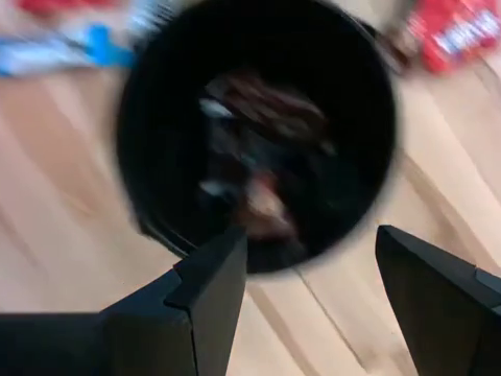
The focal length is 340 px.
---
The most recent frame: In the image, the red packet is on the right.
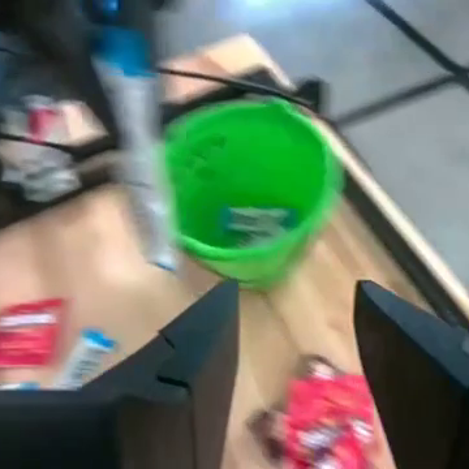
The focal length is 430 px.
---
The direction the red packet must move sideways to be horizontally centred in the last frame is right.
